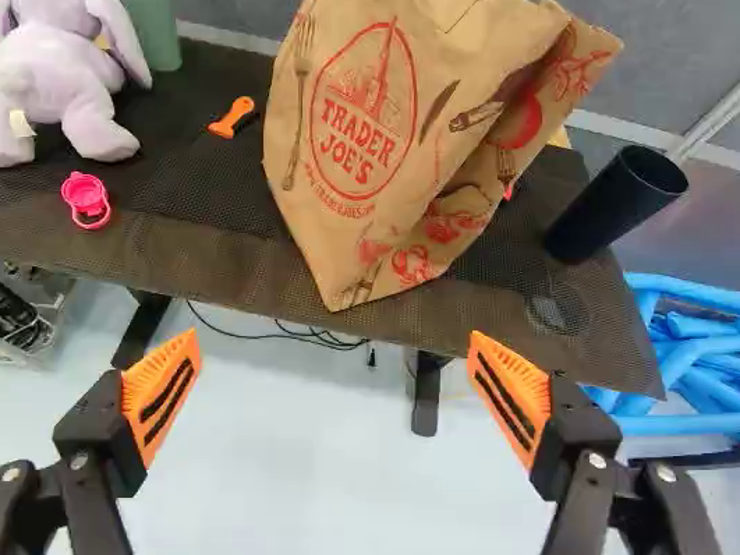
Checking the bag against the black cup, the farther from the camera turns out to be the black cup.
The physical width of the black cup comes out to 0.081 m.
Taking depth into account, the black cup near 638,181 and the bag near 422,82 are 0.304 m apart.
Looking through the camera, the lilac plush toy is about 0.429 m away.
